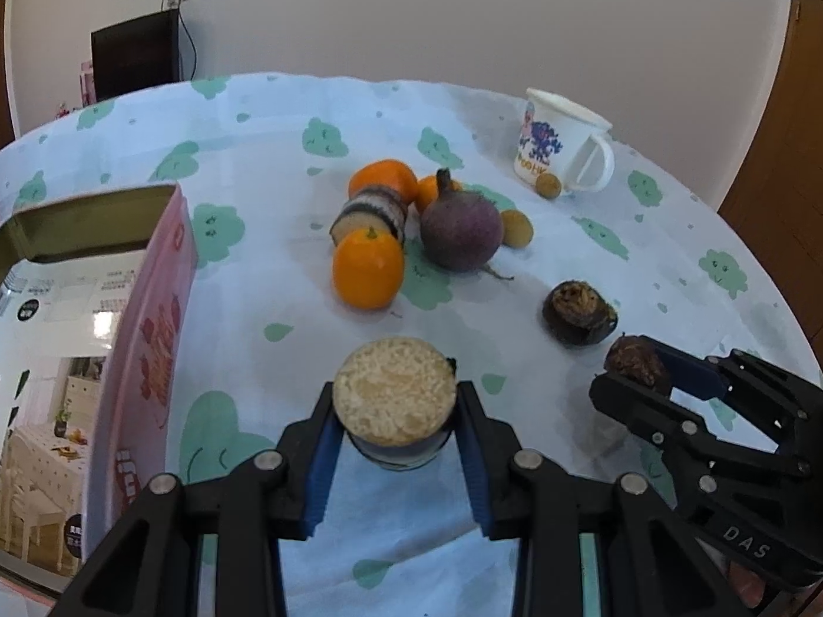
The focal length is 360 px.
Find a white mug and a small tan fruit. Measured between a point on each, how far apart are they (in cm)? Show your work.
White mug: at (564, 141), depth ≈ 30.5 cm
Small tan fruit: at (518, 231), depth ≈ 24.4 cm
Gap in the image plane ≈ 13.3 cm
Depth gap = 30.5 - 24.4 = 6.1 cm
Distance = sqrt(gap in the image plane^2 + depth gap^2) = sqrt(13.3^2 + 6.1^2) = 14.6 cm
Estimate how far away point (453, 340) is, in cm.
17.9
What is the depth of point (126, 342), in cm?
9.6
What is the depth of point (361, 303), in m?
0.176
